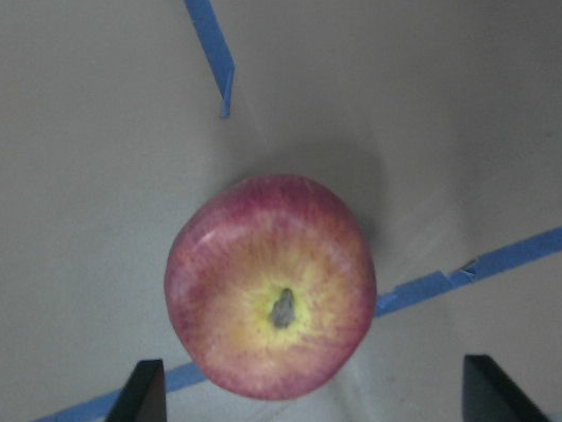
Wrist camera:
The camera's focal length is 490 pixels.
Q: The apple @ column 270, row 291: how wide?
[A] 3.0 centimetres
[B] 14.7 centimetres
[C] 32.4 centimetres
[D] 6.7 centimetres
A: [D]
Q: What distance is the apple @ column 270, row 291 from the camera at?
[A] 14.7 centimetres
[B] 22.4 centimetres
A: [A]
